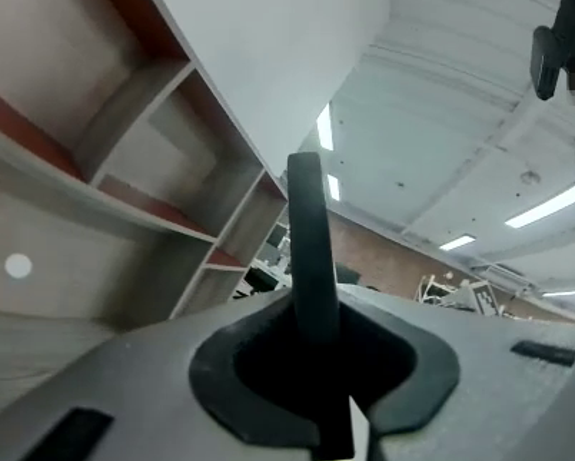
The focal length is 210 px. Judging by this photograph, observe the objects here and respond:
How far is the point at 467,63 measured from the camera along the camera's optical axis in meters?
1.040

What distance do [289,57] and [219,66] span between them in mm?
288

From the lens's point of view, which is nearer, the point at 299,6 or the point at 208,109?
the point at 208,109

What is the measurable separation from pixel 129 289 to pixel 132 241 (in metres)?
0.155

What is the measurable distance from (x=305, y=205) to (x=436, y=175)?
332.5 cm

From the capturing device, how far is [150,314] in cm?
50.3

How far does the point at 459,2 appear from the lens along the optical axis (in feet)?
2.124

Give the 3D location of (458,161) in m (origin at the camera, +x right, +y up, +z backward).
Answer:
(2.108, 0.768, -2.086)

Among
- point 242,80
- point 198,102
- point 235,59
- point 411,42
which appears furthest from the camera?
point 411,42

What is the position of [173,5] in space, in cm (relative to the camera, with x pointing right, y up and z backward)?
(-21.7, 37.2, -22.8)

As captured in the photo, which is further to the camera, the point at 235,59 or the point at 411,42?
the point at 411,42

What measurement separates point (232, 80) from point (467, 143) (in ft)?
8.457

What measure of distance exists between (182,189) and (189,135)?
14.1cm

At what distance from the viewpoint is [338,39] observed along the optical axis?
690 mm

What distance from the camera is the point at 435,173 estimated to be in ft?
8.439

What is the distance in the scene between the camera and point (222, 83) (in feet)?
1.407

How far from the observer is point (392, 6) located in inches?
37.85

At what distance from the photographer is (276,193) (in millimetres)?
750

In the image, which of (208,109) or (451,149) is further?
(451,149)

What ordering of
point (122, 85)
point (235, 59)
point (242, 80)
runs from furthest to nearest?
point (242, 80)
point (235, 59)
point (122, 85)

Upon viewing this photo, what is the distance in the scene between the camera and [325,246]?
9.5 centimetres

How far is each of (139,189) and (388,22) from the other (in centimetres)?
205.8

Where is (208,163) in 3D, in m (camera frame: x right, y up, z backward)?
(-0.213, 0.169, -0.540)
